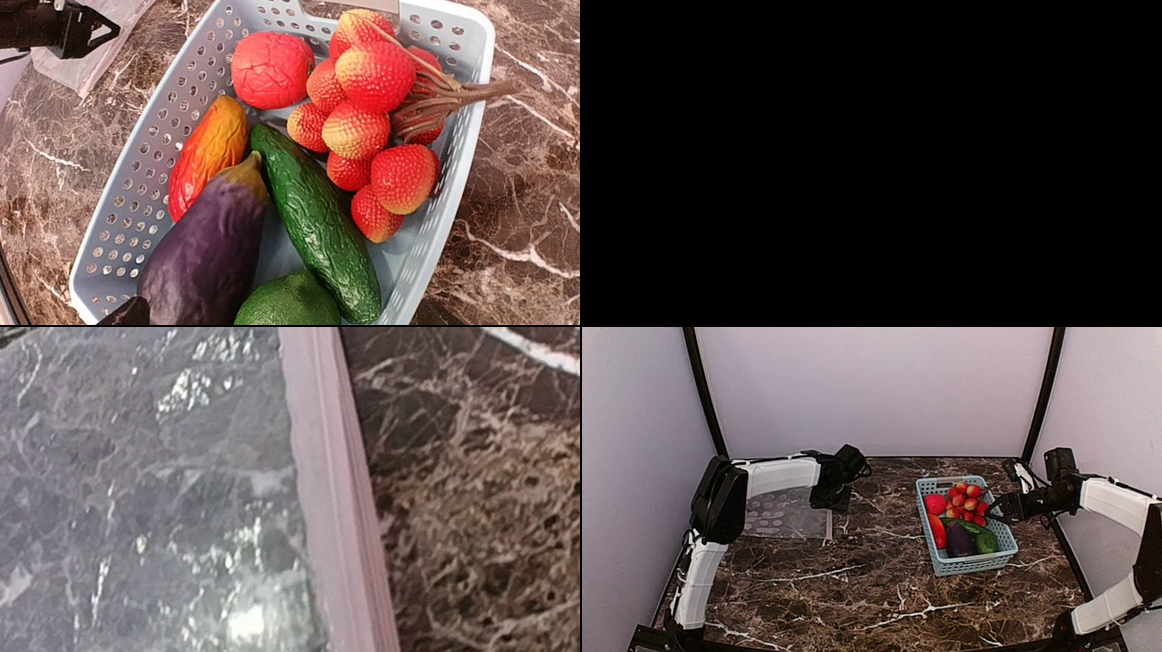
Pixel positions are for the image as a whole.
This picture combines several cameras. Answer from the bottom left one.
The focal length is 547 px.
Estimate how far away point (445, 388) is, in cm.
13.1
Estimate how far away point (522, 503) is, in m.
0.124
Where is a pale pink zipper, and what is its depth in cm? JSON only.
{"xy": [346, 551], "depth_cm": 13.3}
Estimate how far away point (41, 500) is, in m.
0.160
